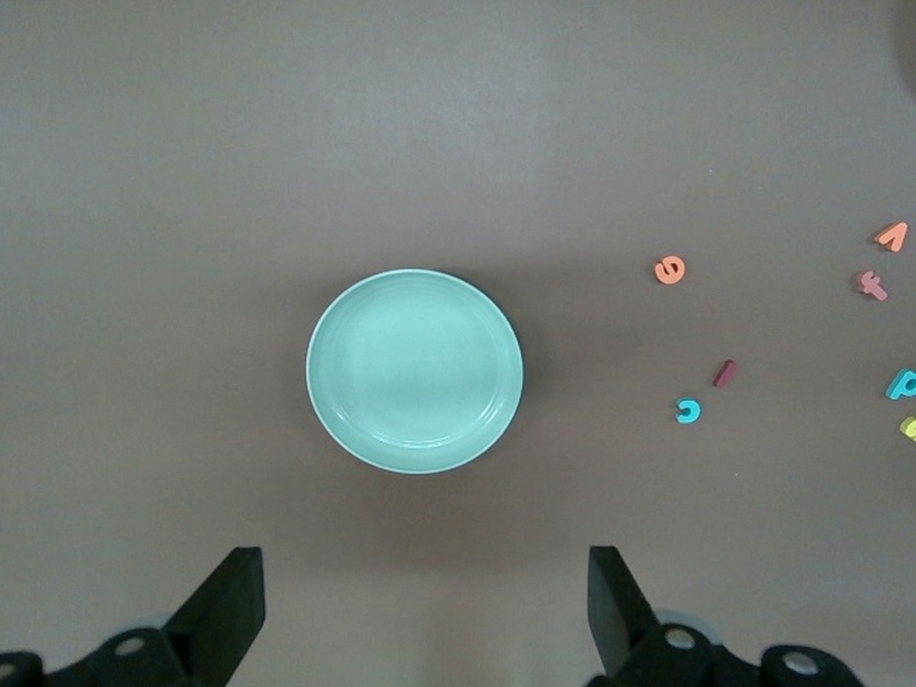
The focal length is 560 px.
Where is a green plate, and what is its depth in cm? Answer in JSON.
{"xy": [415, 371], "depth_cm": 52.9}
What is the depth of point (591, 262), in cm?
50.5
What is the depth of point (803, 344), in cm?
53.0
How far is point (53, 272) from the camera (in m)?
0.500
